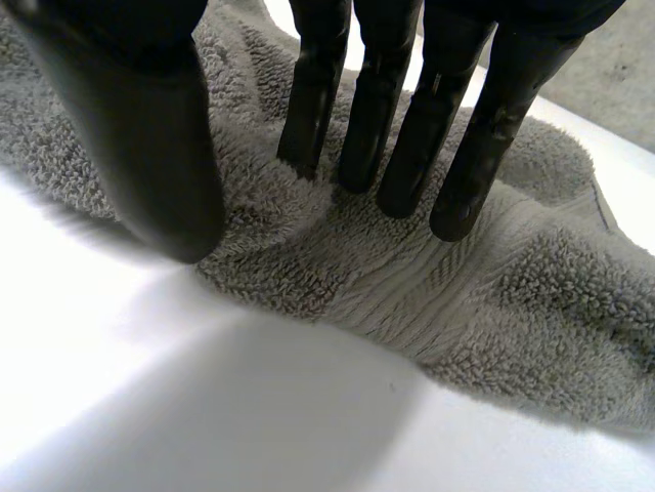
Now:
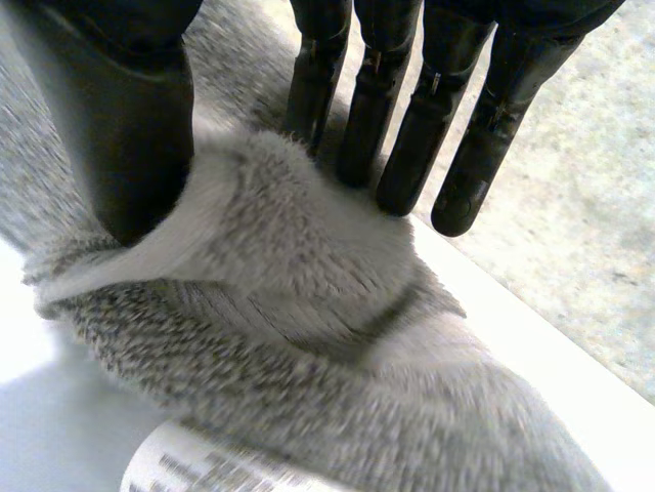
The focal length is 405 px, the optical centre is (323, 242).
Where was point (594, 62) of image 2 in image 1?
out of view
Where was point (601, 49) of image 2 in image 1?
out of view
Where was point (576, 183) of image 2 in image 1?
out of view
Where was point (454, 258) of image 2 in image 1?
[595, 133]
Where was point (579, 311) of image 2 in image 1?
out of view
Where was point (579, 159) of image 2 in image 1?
out of view
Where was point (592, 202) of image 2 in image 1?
out of view
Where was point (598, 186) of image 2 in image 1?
out of view
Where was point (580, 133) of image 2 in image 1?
out of view
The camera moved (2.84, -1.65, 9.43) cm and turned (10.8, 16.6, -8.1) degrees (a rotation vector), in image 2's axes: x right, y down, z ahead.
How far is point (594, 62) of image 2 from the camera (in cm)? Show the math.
In image 1: out of view, so can't triangulate
Estimated depth ≈ 51.2 cm
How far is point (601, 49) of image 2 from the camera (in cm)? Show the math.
In image 1: out of view, so can't triangulate
Estimated depth ≈ 50.8 cm
